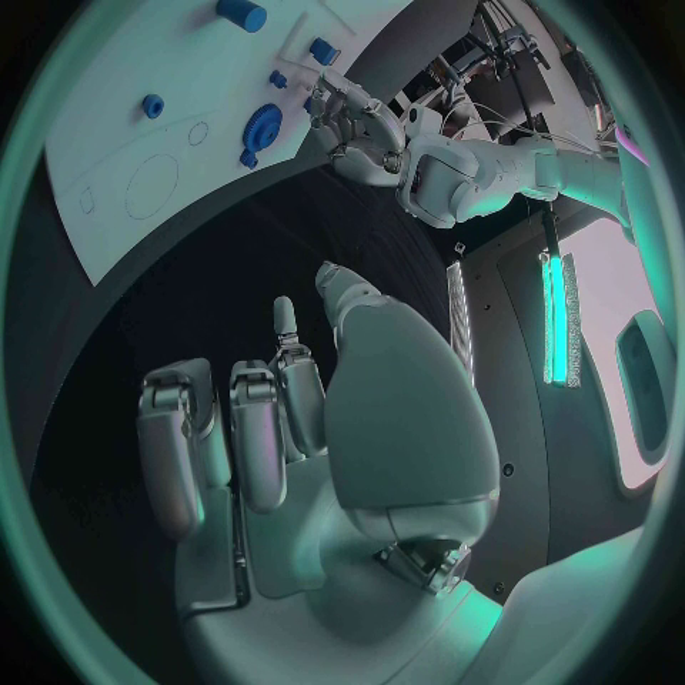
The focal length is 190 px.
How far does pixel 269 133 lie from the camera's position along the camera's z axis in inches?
7.32

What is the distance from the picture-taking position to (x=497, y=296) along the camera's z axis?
4.980 ft

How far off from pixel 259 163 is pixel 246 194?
7.8 centimetres

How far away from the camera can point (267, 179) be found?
0.34 metres

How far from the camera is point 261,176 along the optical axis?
31.4 centimetres

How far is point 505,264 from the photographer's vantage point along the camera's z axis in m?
1.59

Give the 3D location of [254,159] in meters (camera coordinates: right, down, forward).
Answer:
(-0.117, -0.208, 0.211)

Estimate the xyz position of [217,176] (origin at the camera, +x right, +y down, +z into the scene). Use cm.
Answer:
(-16.2, -17.9, 19.2)

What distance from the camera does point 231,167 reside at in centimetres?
20.5

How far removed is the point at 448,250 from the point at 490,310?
1.24m

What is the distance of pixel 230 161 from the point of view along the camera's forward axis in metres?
0.19

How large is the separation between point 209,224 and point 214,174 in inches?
4.10

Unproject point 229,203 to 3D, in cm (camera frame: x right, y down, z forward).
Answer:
(-19.9, -20.5, 28.6)

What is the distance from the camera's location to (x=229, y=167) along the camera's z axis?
0.656 ft

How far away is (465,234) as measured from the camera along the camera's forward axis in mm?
2200
